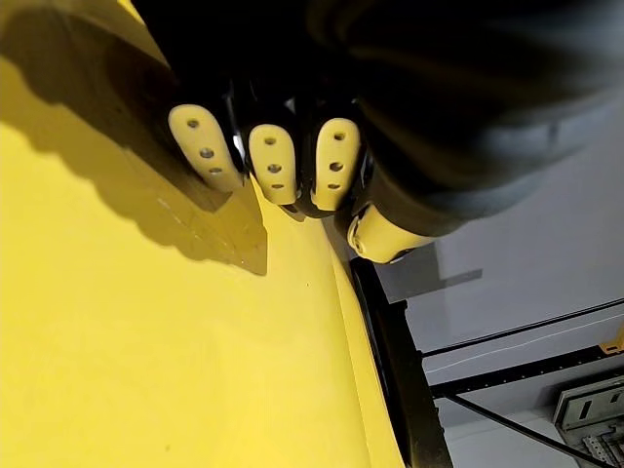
- Find which of the surface at (173, 117) and the surface at (367, 254) lies farther from the camera.
- the surface at (367, 254)
- Could you work out the distance between the surface at (183, 277) and the surface at (265, 438)?
- 5.0 centimeters
- Distance between the surface at (173, 117) and the surface at (208, 344) please
- 6.0 centimeters
- What's the depth of the surface at (265, 438) in this frame?
- 8.2 centimeters
- What's the depth of the surface at (208, 344) in this frame?
- 7.2 centimeters
